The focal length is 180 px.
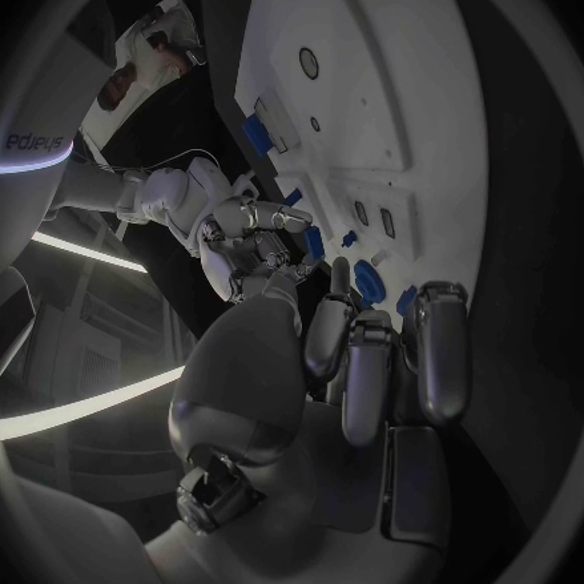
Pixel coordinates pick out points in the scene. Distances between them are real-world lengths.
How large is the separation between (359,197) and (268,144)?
0.668 ft

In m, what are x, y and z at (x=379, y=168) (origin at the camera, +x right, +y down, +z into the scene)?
(0.064, -0.073, 0.112)

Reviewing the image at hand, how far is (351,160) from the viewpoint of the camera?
0.135 m

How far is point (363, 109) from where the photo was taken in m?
0.088

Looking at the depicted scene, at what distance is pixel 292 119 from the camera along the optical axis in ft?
0.611

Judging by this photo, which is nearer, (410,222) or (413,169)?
(413,169)

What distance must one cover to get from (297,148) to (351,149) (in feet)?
0.426

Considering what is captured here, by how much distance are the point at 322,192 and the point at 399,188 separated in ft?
0.480

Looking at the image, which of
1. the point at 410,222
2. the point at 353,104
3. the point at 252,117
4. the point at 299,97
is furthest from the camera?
the point at 252,117

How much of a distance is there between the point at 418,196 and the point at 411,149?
28mm

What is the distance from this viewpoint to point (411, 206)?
10.9cm

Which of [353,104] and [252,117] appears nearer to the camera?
[353,104]

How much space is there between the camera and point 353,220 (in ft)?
0.650

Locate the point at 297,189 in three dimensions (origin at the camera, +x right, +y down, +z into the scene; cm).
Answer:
(0.9, -13.8, 28.6)

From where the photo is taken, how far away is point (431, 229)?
106mm

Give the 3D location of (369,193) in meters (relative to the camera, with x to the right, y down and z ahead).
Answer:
(0.067, -0.069, 0.141)

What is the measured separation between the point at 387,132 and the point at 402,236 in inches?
2.75

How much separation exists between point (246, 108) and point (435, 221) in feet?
1.166

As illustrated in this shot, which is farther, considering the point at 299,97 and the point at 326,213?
the point at 326,213

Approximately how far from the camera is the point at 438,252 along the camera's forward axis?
111 mm

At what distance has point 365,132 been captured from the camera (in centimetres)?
10.1

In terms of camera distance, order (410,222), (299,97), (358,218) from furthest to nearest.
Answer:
1. (358,218)
2. (299,97)
3. (410,222)

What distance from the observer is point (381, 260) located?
0.615ft
